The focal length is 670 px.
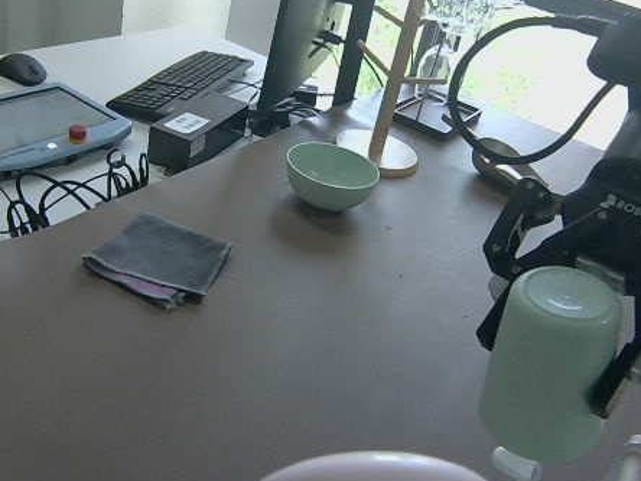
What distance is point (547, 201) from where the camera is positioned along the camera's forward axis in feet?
1.36

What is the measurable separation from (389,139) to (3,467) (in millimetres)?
829

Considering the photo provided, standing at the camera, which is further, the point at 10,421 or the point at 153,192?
the point at 153,192

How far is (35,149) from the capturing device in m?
1.06

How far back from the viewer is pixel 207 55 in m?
1.61

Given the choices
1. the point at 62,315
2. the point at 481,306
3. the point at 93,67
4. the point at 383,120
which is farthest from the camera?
the point at 93,67

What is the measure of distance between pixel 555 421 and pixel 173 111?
0.97 metres

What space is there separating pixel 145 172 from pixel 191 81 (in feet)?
1.59

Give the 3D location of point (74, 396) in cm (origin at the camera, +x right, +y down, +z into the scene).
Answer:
(-20.9, 13.2, 57.8)

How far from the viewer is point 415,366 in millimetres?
701

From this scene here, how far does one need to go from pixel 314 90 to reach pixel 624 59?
3.924 ft

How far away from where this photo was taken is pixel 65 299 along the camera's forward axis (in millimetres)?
674

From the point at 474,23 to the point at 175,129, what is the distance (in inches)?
20.45

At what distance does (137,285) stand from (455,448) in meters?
0.36

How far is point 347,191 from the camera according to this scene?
0.89 meters

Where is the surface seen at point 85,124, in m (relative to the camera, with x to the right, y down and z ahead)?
(-0.409, -0.202, 1.166)

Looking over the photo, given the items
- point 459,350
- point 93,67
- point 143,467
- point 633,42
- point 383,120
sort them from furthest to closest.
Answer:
1. point 93,67
2. point 383,120
3. point 459,350
4. point 143,467
5. point 633,42

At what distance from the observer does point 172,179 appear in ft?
3.02

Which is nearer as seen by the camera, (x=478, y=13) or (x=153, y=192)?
(x=153, y=192)

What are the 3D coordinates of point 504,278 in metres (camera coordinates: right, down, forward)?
(0.110, 0.022, 0.404)

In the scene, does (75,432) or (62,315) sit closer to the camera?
(75,432)

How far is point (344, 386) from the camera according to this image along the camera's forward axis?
2.152ft

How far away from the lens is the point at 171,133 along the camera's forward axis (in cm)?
112.3
